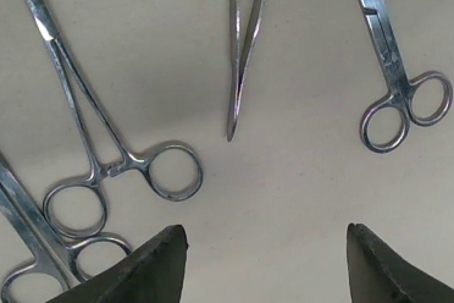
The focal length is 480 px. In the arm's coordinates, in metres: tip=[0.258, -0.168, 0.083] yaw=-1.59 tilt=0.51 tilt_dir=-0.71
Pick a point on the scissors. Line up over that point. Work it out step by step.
Scissors: at (403, 89)
Where the gripper would land: (218, 140)
Gap right in the picture ~ 0.090 m
Gap up in the picture ~ 0.014 m
Picture right, in the arm's axes = (cos(yaw), sin(yaw)) = (cos(-1.59), sin(-1.59)) = (-0.019, -1.000)
Picture up, in the arm's axes = (-sin(yaw), cos(yaw)) = (1.000, -0.019)
Move = gap right * picture right + gap up * picture up = 0.090 * (-0.019, -1.000) + 0.014 * (1.000, -0.019) = (0.012, -0.090) m
Goal = tip + move = (0.258, -0.168) + (0.012, -0.090) = (0.270, -0.258) m
Distance to move = sqrt(0.012**2 + (-0.090)**2) = 0.091 m
Lined up before the move (within 0.02 m)? 0.091 >= 0.02, so no
